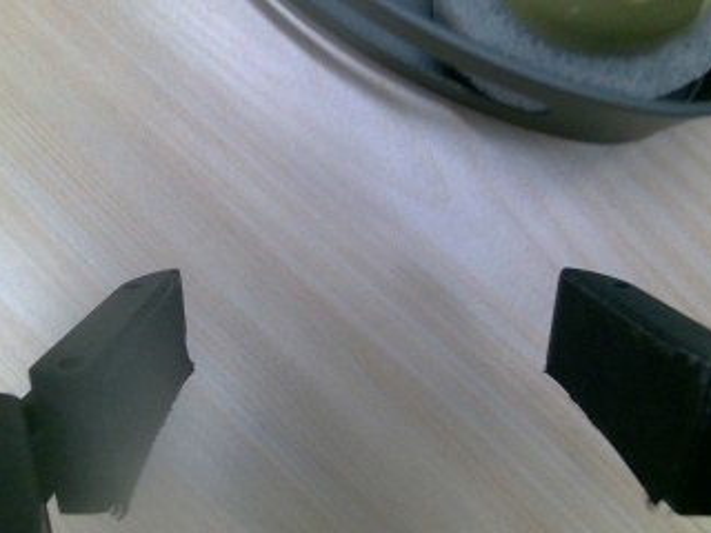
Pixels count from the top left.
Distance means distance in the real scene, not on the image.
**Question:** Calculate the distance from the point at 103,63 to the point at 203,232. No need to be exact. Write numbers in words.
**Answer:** Six centimetres

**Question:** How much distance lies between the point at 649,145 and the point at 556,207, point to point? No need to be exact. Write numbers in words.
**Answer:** Three centimetres

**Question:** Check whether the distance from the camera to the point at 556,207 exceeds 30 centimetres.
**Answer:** No

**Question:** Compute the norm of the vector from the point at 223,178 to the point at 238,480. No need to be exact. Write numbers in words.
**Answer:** Eleven centimetres

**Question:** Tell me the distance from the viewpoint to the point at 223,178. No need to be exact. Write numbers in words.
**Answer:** Sixteen centimetres

